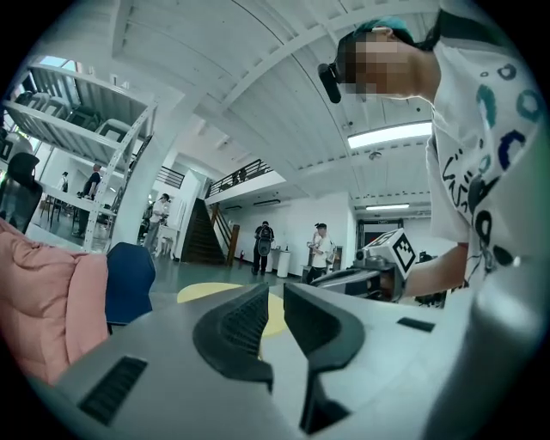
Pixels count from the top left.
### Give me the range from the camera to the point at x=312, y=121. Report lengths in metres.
1.670 m

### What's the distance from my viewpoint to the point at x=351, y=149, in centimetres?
201.0 cm

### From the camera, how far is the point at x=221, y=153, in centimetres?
656.5 cm

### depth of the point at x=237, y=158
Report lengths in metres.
6.833 m

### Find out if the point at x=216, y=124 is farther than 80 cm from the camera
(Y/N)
Y

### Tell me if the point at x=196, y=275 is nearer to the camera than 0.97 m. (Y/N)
N

